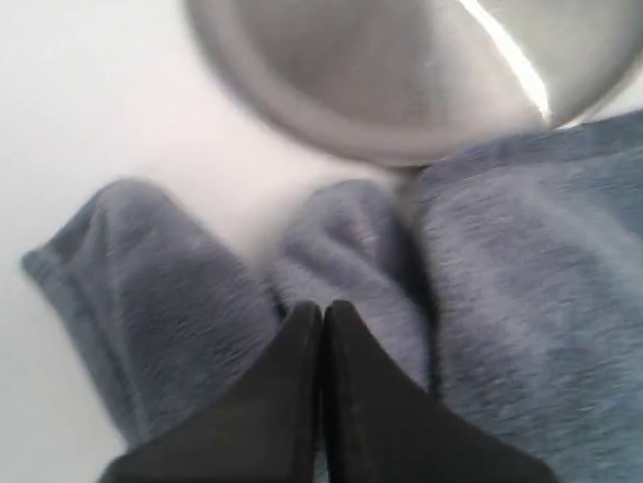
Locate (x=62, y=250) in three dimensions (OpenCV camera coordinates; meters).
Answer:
(-0.137, 0.005, 0.277)

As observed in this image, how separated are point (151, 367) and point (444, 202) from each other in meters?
0.135

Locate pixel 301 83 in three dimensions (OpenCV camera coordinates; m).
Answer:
(-0.010, -0.085, 0.277)

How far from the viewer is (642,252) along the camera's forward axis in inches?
8.88

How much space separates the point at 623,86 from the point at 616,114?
0.015 m

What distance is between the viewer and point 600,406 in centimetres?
16.3

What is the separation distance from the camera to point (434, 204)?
0.216 m

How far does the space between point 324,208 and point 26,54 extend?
219mm

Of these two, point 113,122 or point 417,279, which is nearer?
point 417,279

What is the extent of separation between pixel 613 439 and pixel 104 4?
1.083ft

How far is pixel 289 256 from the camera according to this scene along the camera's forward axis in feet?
0.724

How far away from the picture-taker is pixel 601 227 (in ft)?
0.713

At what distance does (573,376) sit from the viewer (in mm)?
168

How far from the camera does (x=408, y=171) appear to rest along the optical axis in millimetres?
259

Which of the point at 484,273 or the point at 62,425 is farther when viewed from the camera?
the point at 62,425

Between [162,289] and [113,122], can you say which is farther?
[113,122]

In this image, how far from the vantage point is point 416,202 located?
0.226m
